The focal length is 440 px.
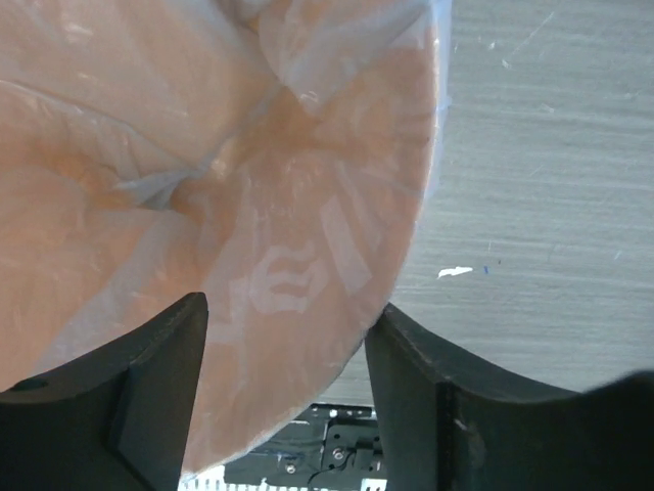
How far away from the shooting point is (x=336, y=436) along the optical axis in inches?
17.32

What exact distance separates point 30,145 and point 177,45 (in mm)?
119

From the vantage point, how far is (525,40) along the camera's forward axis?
0.332m

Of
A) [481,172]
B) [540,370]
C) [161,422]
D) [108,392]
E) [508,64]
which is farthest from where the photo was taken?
[540,370]

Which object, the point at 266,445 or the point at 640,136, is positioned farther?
the point at 266,445

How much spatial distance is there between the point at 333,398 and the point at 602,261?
27.3 centimetres

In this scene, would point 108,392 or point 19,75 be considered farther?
point 19,75

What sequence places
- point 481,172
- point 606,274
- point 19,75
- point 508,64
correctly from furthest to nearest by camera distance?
1. point 606,274
2. point 481,172
3. point 508,64
4. point 19,75

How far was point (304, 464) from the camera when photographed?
45.5 cm

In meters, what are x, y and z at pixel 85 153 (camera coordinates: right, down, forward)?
(-0.164, -0.062, 0.287)

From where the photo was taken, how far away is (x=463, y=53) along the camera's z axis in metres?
0.331

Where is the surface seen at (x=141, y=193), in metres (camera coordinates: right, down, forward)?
(-0.129, -0.036, 0.298)

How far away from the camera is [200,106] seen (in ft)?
0.921

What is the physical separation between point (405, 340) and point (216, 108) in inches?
9.04

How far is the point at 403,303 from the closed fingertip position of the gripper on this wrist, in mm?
269

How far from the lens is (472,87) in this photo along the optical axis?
0.341m

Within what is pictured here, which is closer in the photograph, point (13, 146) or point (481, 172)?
point (13, 146)

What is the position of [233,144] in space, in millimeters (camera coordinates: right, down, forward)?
(-64, -68, 296)

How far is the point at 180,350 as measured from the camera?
0.110 m

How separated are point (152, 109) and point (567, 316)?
394 millimetres

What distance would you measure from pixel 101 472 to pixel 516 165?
0.367m

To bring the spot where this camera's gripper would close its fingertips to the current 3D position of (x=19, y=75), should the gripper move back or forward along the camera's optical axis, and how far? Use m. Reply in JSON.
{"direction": "forward", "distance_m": 0.104}

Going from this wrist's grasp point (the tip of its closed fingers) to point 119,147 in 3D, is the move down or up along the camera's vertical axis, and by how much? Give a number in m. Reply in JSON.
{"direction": "up", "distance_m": 0.086}

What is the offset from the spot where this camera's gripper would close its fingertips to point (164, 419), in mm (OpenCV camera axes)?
(-22, 20, -51)

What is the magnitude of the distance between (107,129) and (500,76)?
28.4 cm

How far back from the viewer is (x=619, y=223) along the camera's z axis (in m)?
0.393

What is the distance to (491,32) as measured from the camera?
32.8 cm
